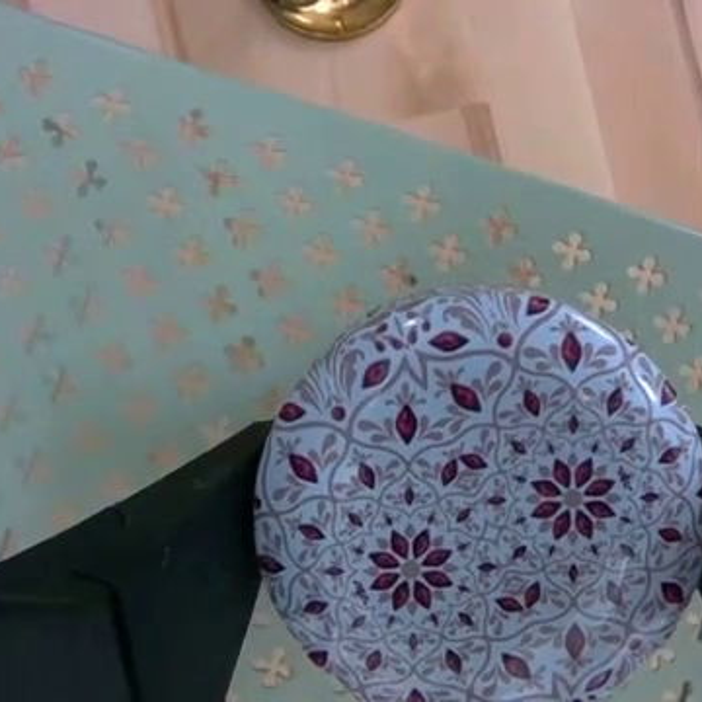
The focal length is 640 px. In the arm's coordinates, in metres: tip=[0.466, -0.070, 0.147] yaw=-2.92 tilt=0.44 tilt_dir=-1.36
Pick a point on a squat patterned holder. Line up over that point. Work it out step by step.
Squat patterned holder: at (484, 494)
Going straight down, the gripper lands at: (485, 454)
Offset right in the picture ≈ -0.003 m
Offset up in the picture ≈ -0.002 m
Picture right, in the arm's axes = (cos(yaw), sin(yaw)) = (cos(-2.92), sin(-2.92)) = (-0.976, -0.220)
Picture up, in the arm's axes = (-sin(yaw), cos(yaw)) = (0.220, -0.976)
Move = offset right * picture right + offset up * picture up = -0.003 * (-0.976, -0.220) + (-0.002) * (0.220, -0.976) = (0.002, 0.003) m
Goal = tip + move = (0.466, -0.070) + (0.002, 0.003) = (0.468, -0.067) m
Length of the move = sqrt(0.002^2 + 0.003^2) = 0.004 m
Lined up already (within 0.02 m)? 0.004 < 0.02, so yes
